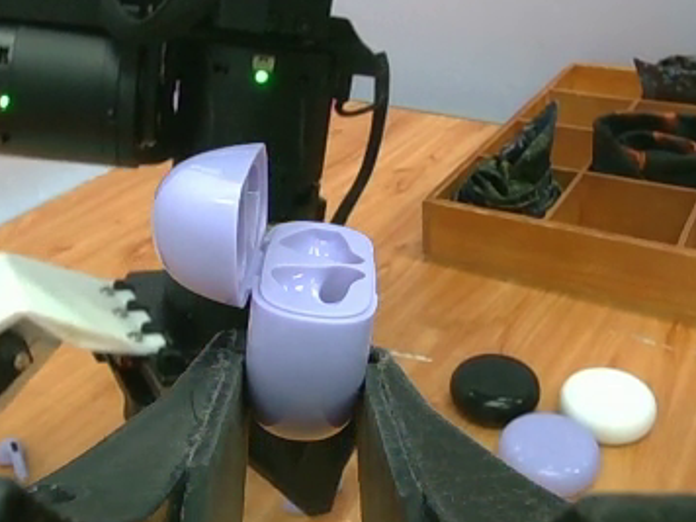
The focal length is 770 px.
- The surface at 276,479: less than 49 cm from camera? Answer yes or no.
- yes
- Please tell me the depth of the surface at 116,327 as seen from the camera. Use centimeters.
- 27.2 cm
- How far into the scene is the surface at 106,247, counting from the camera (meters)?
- 0.623 m
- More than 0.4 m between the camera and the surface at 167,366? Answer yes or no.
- no
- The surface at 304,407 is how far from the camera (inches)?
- 4.8 in
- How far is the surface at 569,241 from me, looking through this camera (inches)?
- 20.0 in
